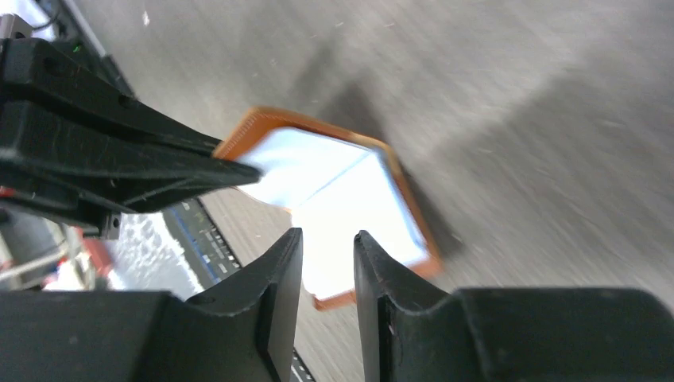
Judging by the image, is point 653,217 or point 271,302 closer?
point 271,302

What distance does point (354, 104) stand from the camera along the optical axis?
205 mm

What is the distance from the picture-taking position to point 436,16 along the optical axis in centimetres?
15.9

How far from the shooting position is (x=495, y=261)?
7.03 inches

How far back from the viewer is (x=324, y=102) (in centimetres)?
21.9

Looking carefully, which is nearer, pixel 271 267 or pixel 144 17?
pixel 271 267

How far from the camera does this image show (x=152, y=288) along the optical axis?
1.918 feet

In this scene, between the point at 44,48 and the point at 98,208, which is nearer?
the point at 44,48

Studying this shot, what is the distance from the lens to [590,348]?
0.100 ft

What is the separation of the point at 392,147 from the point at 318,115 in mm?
58

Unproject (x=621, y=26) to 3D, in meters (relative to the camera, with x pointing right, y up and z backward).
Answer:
(0.102, 0.060, -0.121)

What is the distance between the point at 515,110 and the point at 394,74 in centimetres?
6.3

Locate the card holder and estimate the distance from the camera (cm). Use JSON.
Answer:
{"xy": [342, 179], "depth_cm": 22.4}

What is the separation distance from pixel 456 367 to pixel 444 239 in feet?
0.531

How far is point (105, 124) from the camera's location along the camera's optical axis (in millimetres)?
160

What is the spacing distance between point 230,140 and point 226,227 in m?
0.196

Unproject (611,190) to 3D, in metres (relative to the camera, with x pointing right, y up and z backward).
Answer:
(0.112, 0.002, -0.137)

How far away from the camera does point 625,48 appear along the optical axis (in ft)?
0.399
